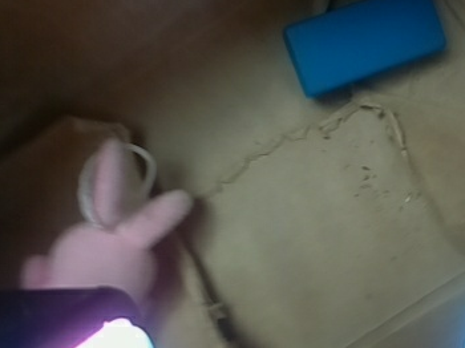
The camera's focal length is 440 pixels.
> If a divider is placed between the blue block @ column 340, row 47 and the bunny, on which side of it in the image does the bunny end up, left or right?
left
> Which way, leftward or rightward in the camera's view, must the blue block @ column 340, row 47 be slid to knock into the bunny?
leftward
